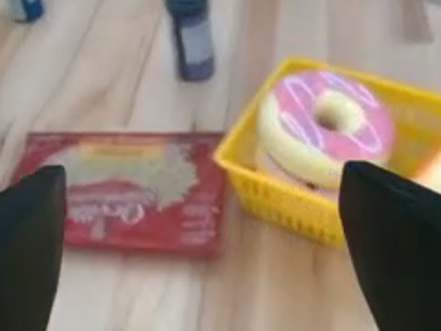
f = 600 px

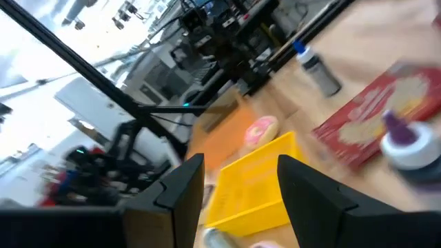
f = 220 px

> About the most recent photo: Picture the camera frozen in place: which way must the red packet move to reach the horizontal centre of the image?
left
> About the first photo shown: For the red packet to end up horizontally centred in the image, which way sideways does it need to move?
right
